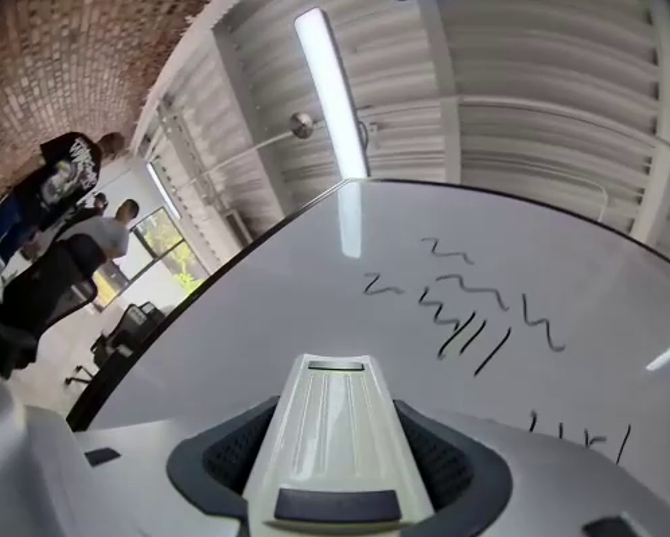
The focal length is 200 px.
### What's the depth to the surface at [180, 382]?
0.138 metres

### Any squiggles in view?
yes

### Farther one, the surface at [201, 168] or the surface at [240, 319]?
the surface at [201, 168]

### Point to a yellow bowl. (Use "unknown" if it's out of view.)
unknown

